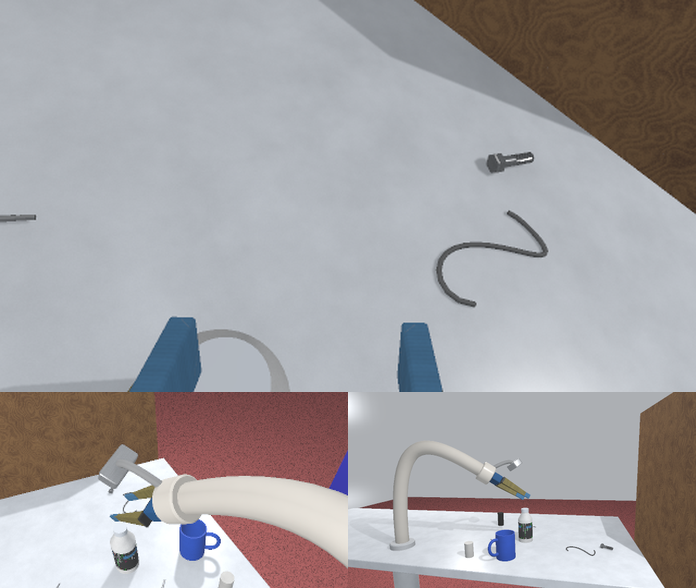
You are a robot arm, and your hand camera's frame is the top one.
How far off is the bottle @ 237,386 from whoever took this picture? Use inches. Around 6.0 in.
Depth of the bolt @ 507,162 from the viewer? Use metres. Around 0.409 m.
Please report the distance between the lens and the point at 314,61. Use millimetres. Around 423 mm.
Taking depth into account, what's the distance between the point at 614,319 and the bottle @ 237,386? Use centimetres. Around 32.7 cm.
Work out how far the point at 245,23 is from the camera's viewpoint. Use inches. Around 16.6 in.
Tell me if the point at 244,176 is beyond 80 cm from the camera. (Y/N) N.
